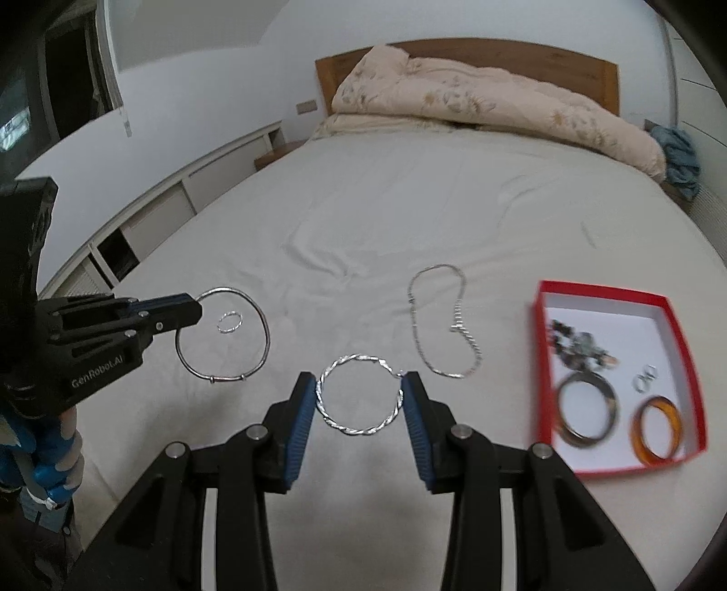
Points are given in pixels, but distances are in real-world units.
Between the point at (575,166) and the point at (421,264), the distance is 748 millimetres.
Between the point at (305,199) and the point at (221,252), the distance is 245 millimetres.
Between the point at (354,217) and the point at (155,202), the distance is 1290 millimetres.
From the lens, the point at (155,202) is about 1114 millimetres away.
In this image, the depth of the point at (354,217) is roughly 512 millimetres.
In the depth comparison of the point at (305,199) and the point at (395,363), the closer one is the point at (395,363).
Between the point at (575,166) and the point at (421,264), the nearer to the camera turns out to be the point at (421,264).
